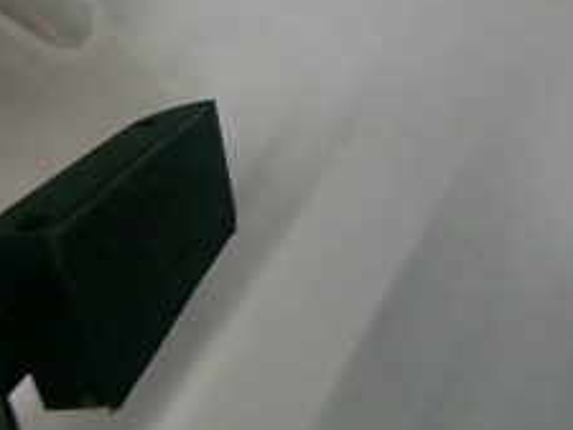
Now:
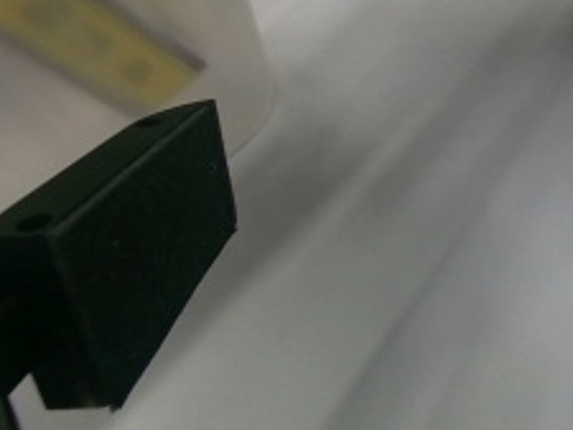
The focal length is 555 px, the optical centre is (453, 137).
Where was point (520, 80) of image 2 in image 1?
[490, 69]
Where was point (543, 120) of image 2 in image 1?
[522, 118]
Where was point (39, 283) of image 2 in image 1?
on the gripper
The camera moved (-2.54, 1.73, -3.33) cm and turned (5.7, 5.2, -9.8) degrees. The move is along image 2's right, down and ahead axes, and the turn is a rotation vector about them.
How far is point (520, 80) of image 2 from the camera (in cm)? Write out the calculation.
In image 1: (490, 69)
Lens distortion: small
Without the rotation = (490, 69) rotated by (-5.7, -5.2, 9.8) degrees = (446, 127)
Parallax in x = 446 - 520 = -74 px
Pixels from centre = 446 - 453 = -7 px
Depth = (focal length * move right - pixels from centre * move ahead) / parallax = (555 * (-2.54) - (-7) * (-3.33)) / (-74) = (-1409.7 - 23.31) / (-74) = -1433.01 / (-74) = 19.4 cm
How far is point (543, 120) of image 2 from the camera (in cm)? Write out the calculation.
In image 1: (522, 118)
Lens distortion: small
Without the rotation = (522, 118) rotated by (-5.7, -5.2, 9.8) degrees = (469, 181)
Parallax in x = 469 - 543 = -74 px
Pixels from centre = 469 - 453 = 16 px
Depth = (focal length * move right - pixels from centre * move ahead) / parallax = (555 * (-2.54) - 16 * (-3.33)) / (-74) = (-1409.7 - (-53.28)) / (-74) = -1356.42 / (-74) = 18.3 cm
